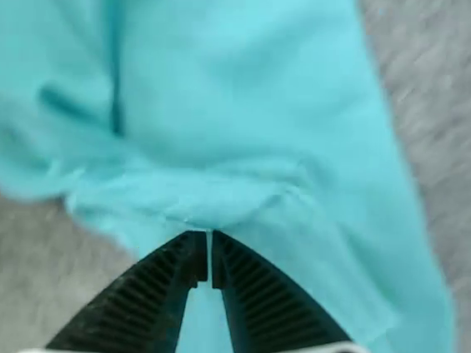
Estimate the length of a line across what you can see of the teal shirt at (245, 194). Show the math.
Physical span ≈ 16.2 cm
Edges: (7, 194), (418, 194)
Apparent span = 418 - 7 = 411 px
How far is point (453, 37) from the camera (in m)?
0.128
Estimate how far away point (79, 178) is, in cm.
13.6
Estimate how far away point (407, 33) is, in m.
0.128
